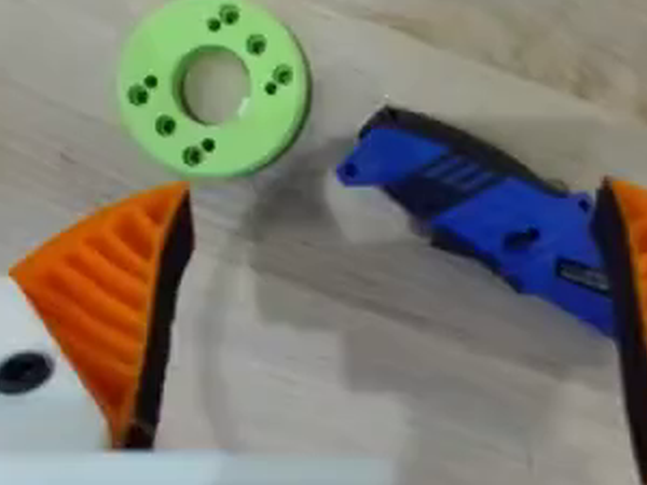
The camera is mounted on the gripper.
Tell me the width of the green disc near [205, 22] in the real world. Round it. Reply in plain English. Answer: Edge to edge, the green disc near [205, 22] spans 9 centimeters.
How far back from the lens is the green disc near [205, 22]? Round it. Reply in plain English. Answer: From the lens, the green disc near [205, 22] is about 37 centimeters away.
